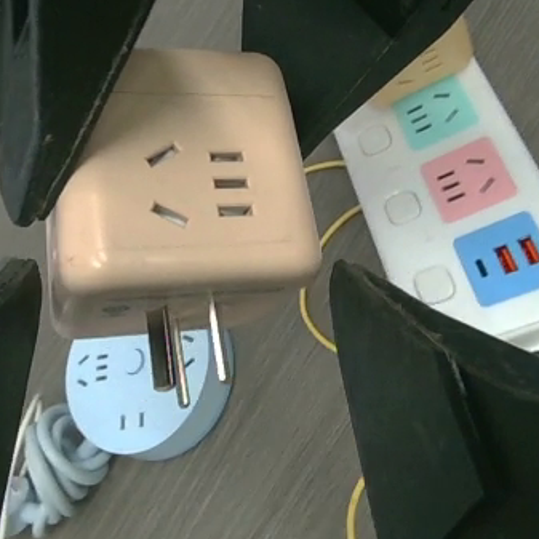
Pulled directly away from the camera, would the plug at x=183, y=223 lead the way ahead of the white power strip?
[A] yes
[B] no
B
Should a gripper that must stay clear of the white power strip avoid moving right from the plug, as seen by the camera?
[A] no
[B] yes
B
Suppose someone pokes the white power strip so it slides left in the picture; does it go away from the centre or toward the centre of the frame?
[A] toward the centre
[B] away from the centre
A
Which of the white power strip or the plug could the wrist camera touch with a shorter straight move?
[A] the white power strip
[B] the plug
B
